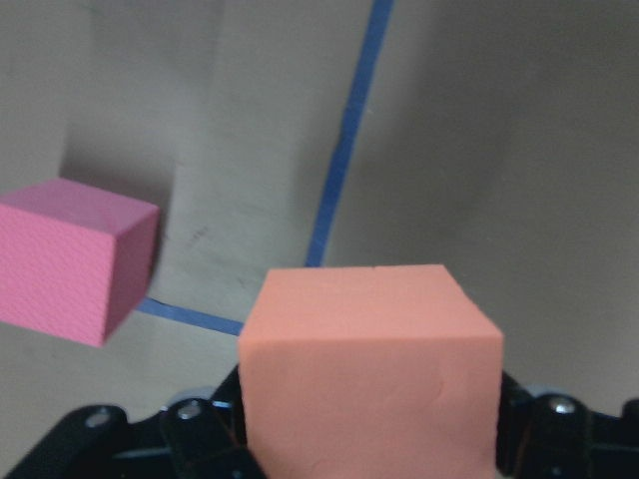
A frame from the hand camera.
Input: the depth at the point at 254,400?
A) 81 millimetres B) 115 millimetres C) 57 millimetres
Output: B)
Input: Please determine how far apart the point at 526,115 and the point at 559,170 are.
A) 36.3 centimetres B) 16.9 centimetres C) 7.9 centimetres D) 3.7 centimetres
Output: D)
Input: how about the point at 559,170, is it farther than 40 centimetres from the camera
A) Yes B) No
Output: B)
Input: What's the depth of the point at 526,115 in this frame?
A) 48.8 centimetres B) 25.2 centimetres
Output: B)
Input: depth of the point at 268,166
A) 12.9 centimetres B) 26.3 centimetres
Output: B)
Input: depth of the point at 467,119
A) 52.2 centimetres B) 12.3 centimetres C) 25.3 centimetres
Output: C)
